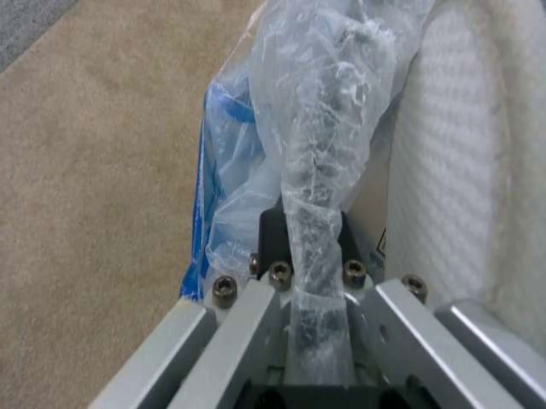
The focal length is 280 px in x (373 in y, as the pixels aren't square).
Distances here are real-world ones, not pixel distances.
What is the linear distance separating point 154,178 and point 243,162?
320mm

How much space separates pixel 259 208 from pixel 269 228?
0.133ft

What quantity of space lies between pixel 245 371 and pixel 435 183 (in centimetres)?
11.4

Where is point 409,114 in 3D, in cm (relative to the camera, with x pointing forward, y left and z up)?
(15.4, -7.8, 3.9)

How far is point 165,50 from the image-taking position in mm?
598

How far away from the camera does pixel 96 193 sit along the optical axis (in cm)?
41.9

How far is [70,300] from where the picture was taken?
0.36 meters

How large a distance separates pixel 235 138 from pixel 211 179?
0.086 feet

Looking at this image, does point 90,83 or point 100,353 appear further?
point 90,83

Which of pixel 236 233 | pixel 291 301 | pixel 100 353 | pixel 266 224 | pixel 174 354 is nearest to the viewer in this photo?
pixel 174 354

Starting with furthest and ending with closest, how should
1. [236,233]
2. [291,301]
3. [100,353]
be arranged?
[100,353] > [236,233] > [291,301]

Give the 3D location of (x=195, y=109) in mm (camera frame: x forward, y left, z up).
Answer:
(545, 150, 143)

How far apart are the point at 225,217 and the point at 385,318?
0.11m

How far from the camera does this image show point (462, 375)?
0.202 ft

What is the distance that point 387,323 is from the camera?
0.272ft

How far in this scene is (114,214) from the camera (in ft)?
1.35

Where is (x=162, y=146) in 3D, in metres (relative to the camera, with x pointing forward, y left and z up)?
(0.483, 0.191, 0.078)

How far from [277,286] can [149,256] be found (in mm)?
351

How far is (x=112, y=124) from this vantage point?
1.574ft

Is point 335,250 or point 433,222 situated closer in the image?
point 335,250

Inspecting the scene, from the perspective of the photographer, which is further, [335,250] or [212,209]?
[212,209]

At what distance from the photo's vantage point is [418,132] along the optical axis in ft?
0.48

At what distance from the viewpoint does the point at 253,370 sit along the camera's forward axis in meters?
0.08
